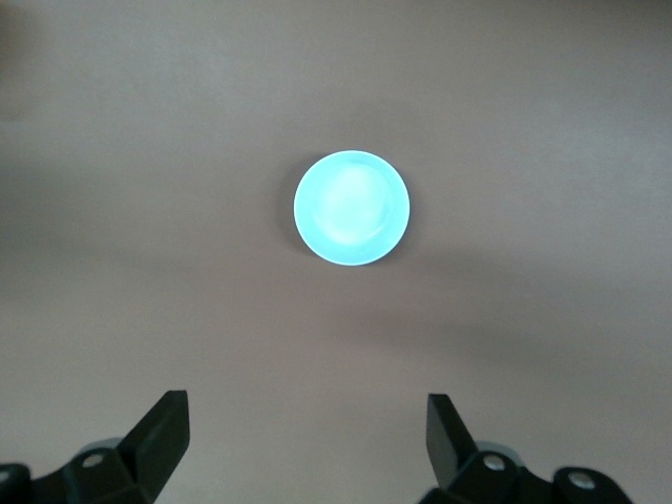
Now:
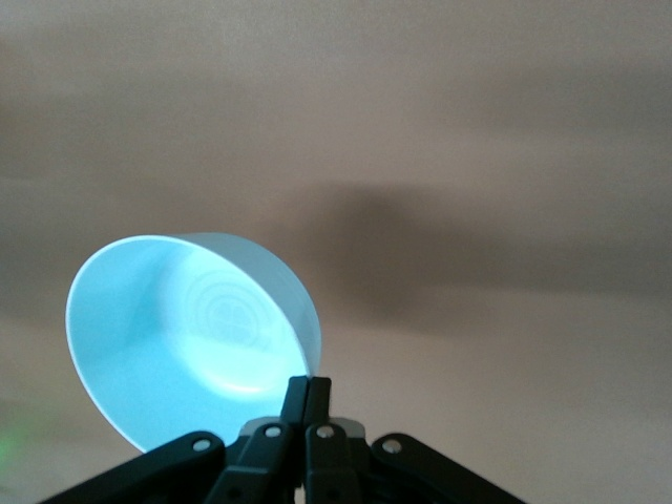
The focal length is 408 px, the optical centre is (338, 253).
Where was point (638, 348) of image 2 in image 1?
[431, 295]
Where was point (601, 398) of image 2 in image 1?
[412, 333]
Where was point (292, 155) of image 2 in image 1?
[239, 143]
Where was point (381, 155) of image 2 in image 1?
[295, 152]
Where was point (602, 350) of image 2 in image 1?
[412, 296]
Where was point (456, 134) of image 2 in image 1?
[338, 147]
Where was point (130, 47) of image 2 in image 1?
[146, 56]
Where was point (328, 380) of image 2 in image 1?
on the gripper
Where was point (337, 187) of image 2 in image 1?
[264, 168]
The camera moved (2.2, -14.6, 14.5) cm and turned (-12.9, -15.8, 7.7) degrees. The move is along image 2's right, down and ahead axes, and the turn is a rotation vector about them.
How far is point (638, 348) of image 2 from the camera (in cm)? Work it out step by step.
Match in image 1: (431, 295)
Lens distortion: small
Without the rotation = (431, 295) rotated by (12.9, 15.8, -7.7) degrees = (561, 179)
Disparity in y = 179 − 348 = -169 px
Pixels from centre = 179 − 253 = -74 px
Depth = (focal length × move down − pixels from centre × move ahead) / disparity = (408 × (-14.6) − (-74) × 14.5) / (-169) = (-5956.8 − (-1073)) / (-169) = -4883.8 / (-169) = 28.9 cm
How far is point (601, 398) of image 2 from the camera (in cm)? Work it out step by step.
Match in image 1: (412, 333)
Lens distortion: small
Without the rotation = (412, 333) rotated by (12.9, 15.8, -7.7) degrees = (540, 224)
Disparity in y = 224 − 398 = -174 px
Pixels from centre = 224 − 253 = -29 px
Depth = (focal length × move down − pixels from centre × move ahead) / disparity = (408 × (-14.6) − (-29) × 14.5) / (-174) = (-5956.8 − (-420.5)) / (-174) = -5536.3 / (-174) = 31.8 cm
